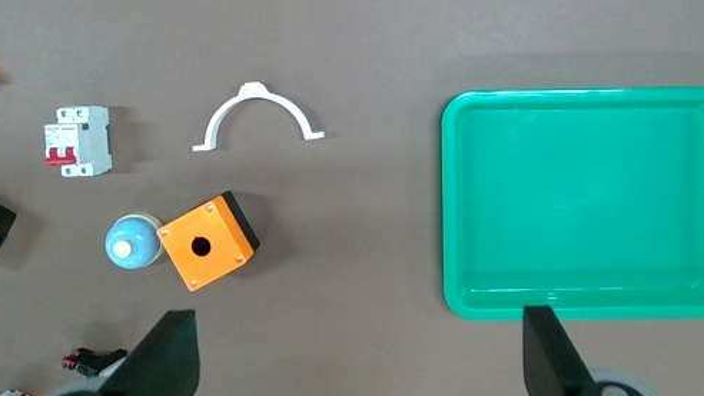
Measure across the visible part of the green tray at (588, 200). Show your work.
Real size ≈ 25.9 cm
Edges: (590, 90), (592, 317)
Apparent size = √((592 − 590)² + (317 − 90)²) = 227 px
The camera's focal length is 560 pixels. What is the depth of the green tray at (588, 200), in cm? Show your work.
Distance = focal length × real size ÷ apparent size = 560 × 25.9 ÷ 227 = 63.9 cm
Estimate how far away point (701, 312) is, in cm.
62.2
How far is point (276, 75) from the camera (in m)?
0.641
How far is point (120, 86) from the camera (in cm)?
64.6
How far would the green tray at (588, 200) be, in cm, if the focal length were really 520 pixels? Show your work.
Distance = focal length × real size ÷ apparent size = 520 × 25.9 ÷ 227 = 59.3 cm
